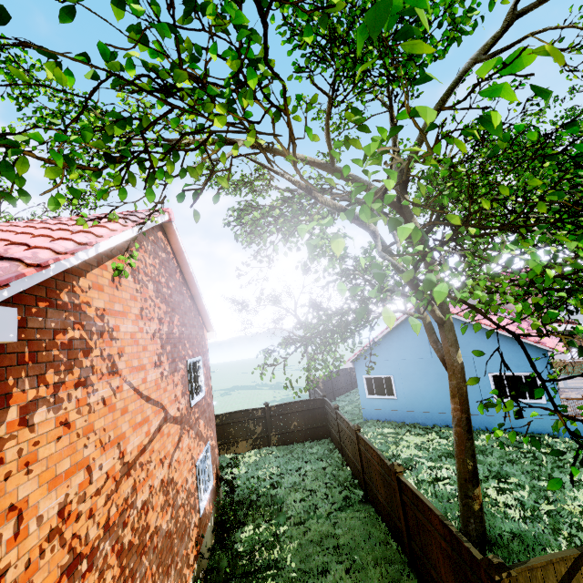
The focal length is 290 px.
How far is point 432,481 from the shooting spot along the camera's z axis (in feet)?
36.5

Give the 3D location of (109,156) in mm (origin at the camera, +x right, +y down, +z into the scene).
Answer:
(-1266, -943, 2031)

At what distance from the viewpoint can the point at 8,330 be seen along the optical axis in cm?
252

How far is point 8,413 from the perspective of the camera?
9.03 ft

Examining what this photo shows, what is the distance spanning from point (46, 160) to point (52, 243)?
1701 mm

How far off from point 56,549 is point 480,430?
694 inches

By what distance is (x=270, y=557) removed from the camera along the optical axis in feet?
27.4

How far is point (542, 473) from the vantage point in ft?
34.8

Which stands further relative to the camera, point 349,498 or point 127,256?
point 349,498

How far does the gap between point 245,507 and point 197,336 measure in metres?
6.65

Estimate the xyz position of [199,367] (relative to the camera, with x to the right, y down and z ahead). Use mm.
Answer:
(-3349, 2783, 10664)

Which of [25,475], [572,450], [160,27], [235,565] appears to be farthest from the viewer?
[572,450]

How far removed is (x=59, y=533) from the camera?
318cm

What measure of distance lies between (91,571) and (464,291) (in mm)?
5877

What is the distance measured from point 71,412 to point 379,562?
8.32 m

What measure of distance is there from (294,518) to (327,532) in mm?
1584

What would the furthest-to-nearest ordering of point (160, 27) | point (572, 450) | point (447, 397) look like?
point (447, 397), point (572, 450), point (160, 27)

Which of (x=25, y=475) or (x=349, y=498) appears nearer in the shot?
(x=25, y=475)

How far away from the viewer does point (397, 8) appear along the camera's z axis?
3.58ft

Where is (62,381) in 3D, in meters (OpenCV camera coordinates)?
(-2.76, 1.08, 3.51)

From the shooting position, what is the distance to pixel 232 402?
31.0 metres

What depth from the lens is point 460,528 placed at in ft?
26.3

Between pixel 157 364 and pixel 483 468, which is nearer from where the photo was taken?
pixel 157 364
